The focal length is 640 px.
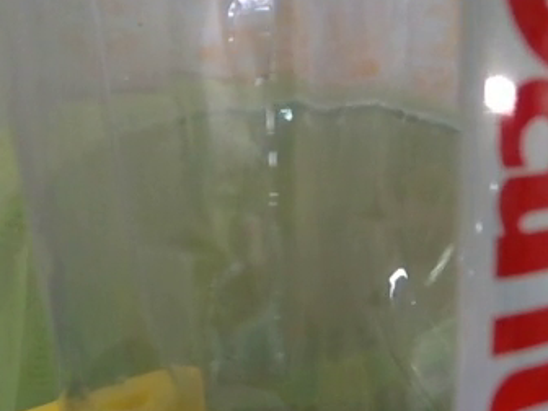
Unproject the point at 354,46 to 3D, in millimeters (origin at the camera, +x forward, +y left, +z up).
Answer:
(165, -21, 42)

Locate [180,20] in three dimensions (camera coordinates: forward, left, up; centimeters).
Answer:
(16.3, 2.4, 4.7)

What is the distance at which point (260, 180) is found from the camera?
159 millimetres

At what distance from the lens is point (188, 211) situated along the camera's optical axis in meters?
0.153

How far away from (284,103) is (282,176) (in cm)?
1.9

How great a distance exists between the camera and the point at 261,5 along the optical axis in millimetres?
160

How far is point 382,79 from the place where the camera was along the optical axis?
0.553 feet

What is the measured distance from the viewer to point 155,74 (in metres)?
0.167

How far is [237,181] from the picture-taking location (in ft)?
0.516

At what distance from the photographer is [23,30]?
23.5 cm

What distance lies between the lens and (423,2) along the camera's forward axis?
0.539ft

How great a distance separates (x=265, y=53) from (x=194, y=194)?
0.134ft

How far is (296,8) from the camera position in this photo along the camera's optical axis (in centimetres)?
16.0

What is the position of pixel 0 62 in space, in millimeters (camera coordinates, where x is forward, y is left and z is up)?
(247, 102, 54)

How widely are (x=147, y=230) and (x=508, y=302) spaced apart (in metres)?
0.114
